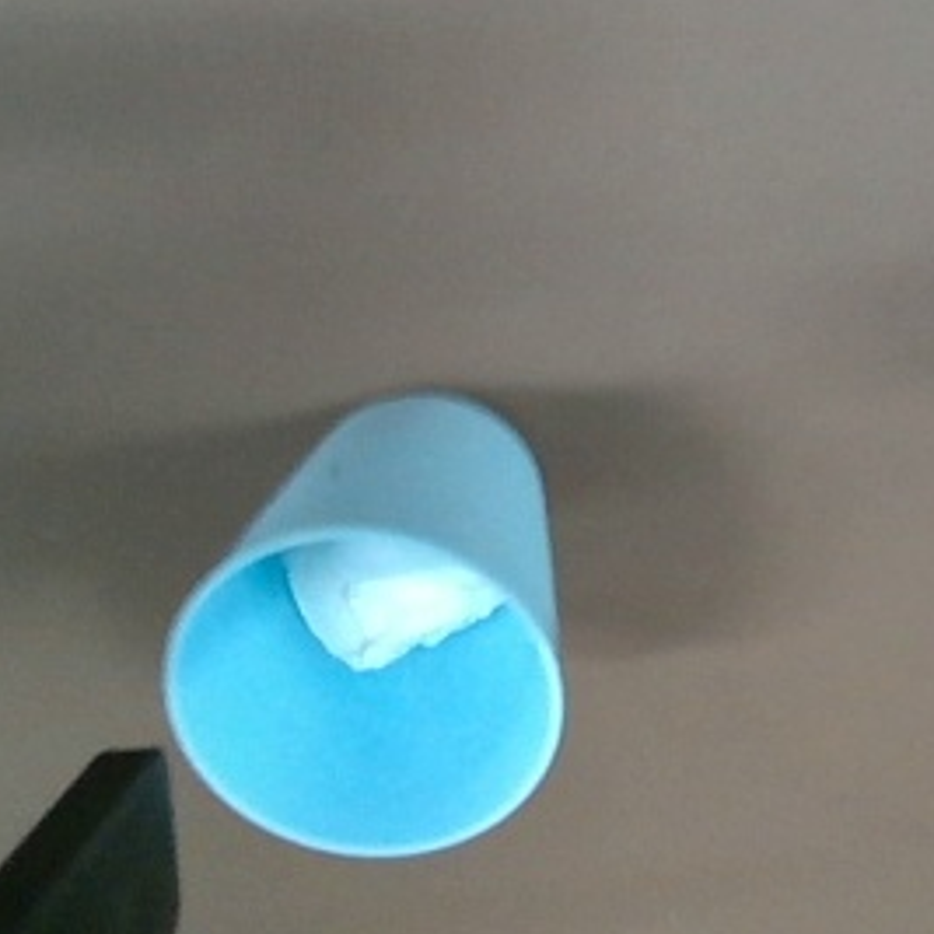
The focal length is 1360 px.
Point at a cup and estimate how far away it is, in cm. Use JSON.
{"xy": [390, 760], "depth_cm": 27.5}
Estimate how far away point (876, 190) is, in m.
0.305
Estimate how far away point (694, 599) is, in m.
0.341
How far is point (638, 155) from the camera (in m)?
0.302
